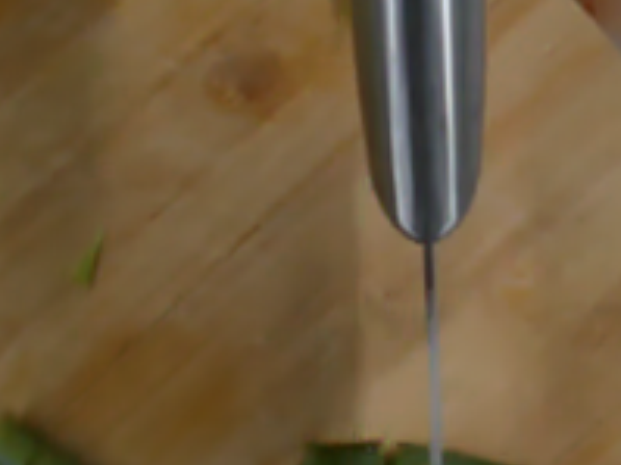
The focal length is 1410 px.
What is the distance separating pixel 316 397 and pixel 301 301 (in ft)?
0.07

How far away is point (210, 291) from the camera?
0.32 metres

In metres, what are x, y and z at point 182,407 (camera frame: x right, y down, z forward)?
(-0.028, 0.038, 0.318)

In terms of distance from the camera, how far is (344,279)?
0.32 m

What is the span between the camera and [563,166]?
1.027 ft

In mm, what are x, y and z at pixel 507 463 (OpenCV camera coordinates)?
(44, 52, 316)

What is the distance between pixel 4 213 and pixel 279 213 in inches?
2.35

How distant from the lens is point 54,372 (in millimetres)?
319

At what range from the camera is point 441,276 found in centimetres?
31.6

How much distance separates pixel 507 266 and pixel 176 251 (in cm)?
7.4

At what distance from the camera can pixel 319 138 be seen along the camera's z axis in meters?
0.32

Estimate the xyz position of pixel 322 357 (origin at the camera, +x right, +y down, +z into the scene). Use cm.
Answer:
(0.3, 2.8, 31.8)

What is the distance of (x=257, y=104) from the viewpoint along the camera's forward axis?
0.32 m

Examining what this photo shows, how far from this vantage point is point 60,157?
317 millimetres

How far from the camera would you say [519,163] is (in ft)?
1.03

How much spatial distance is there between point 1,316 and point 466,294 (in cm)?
10.2
